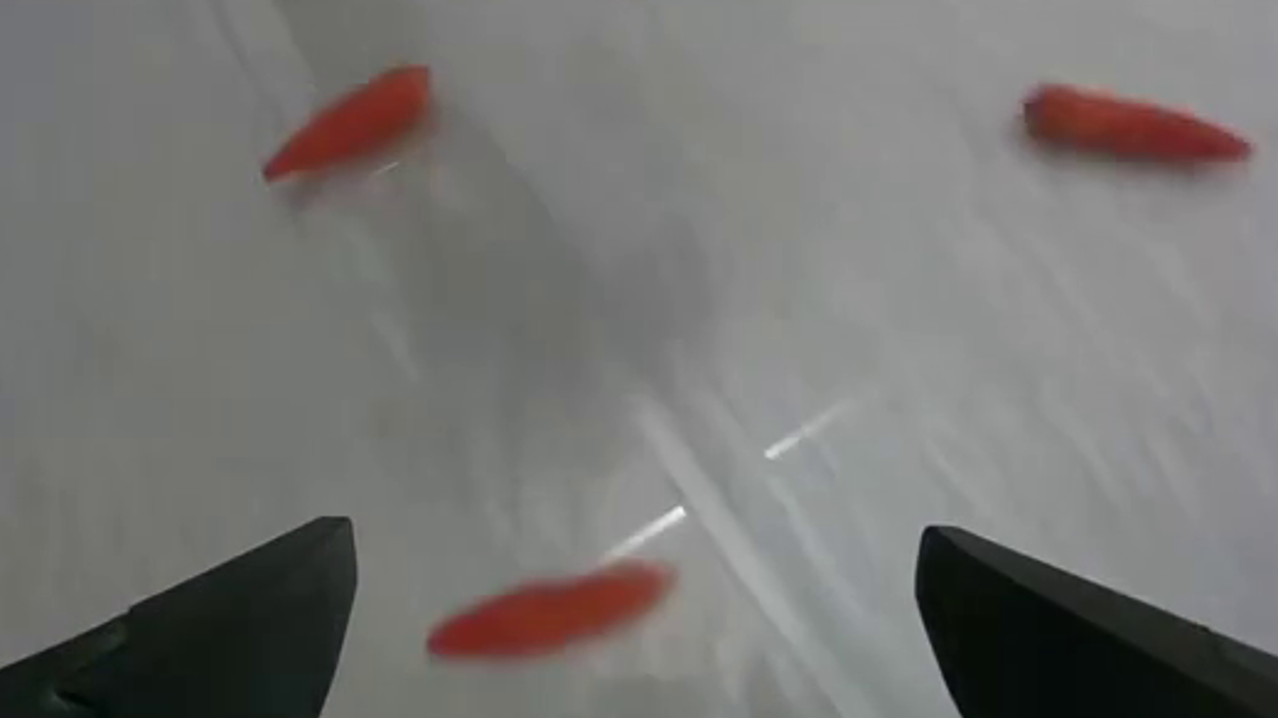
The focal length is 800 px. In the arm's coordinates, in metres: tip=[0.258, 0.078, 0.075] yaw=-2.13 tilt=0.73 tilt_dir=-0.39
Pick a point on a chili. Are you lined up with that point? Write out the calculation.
Chili: at (551, 611)
Going straight down, the gripper lands at: (667, 616)
Error right in the picture ≈ -0.028 m
Error up in the picture ≈ 0.001 m
Picture right, in the arm's axes = (cos(yaw), sin(yaw)) = (cos(-2.13), sin(-2.13)) = (-0.531, -0.848)
Picture up, in the arm's axes = (-sin(yaw), cos(yaw)) = (0.848, -0.531)
Move = error right × picture right + error up × picture up = -0.028 × (-0.531, -0.848) + 0.001 × (0.848, -0.531) = (0.016, 0.023) m
New position = tip + move = (0.258, 0.078) + (0.016, 0.023) = (0.274, 0.101) m
Distance to move = √(0.016² + 0.023²) = 0.028 m
Lined up (within 0.02 m)? 0.028 ≥ 0.02, so no
